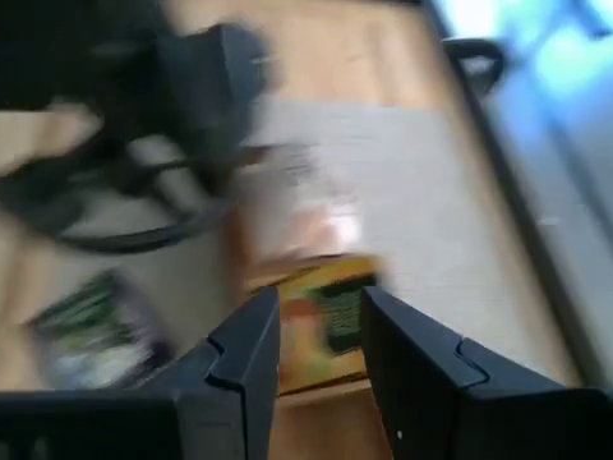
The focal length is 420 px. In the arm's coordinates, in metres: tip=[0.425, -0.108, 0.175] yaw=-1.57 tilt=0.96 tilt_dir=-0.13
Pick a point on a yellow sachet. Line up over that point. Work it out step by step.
Yellow sachet: at (326, 325)
Where the gripper would land: (251, 418)
Gap right in the picture ≈ 0.034 m
Gap up in the picture ≈ 0.042 m
Picture right, in the arm's axes = (cos(yaw), sin(yaw)) = (cos(-1.57), sin(-1.57)) = (0.001, -1.000)
Picture up, in the arm's axes = (-sin(yaw), cos(yaw)) = (1.000, 0.001)
Move = gap right × picture right + gap up × picture up = 0.034 × (0.001, -1.000) + 0.042 × (1.000, 0.001) = (0.042, -0.034) m
Goal = tip + move = (0.425, -0.108) + (0.042, -0.034) = (0.467, -0.142) m
Length of the move = √(0.042² + (-0.034)²) = 0.054 m
Lined up already (within 0.02 m)? 0.054 ≥ 0.02, so no
